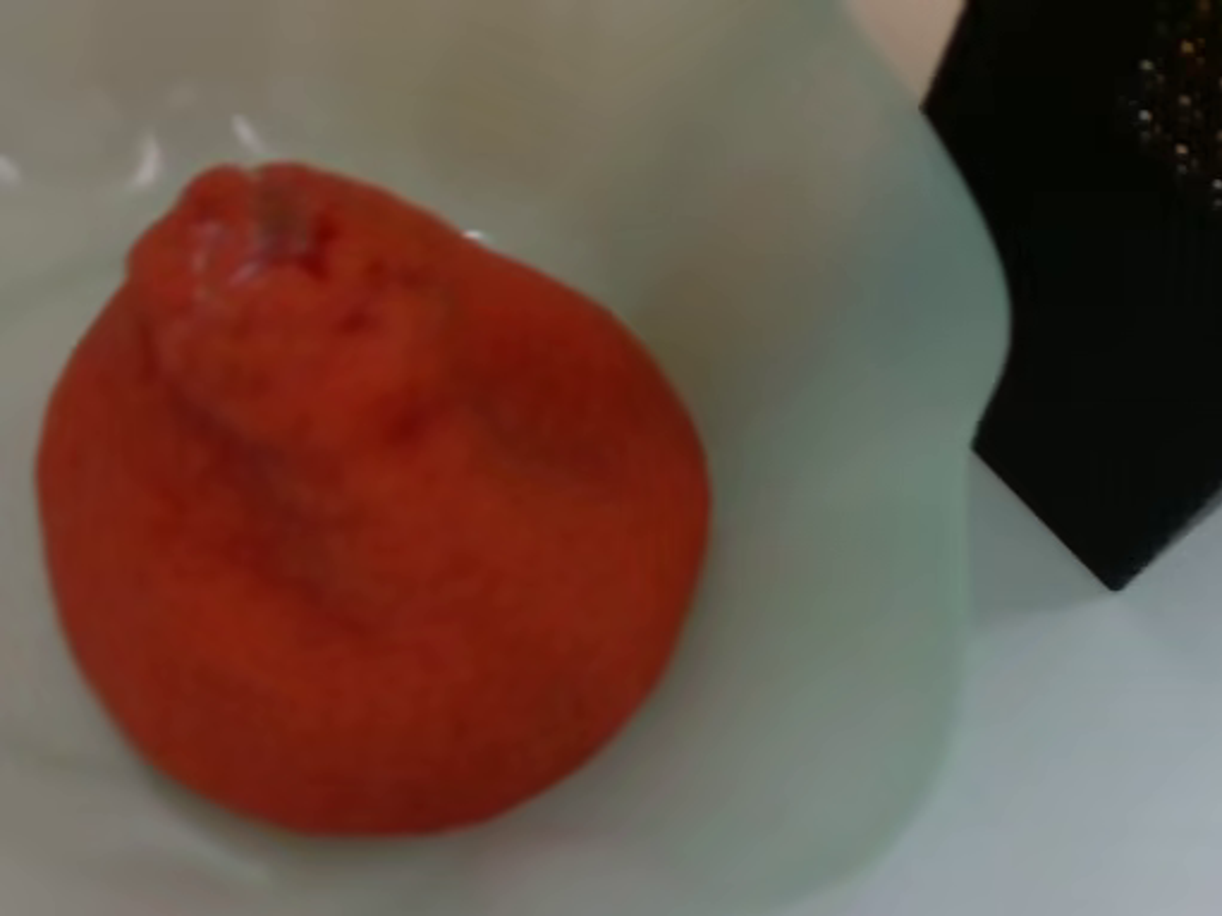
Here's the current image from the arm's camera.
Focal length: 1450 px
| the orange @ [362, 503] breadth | 0.083 m |
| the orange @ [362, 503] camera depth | 0.161 m |
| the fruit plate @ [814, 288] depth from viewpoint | 0.211 m |
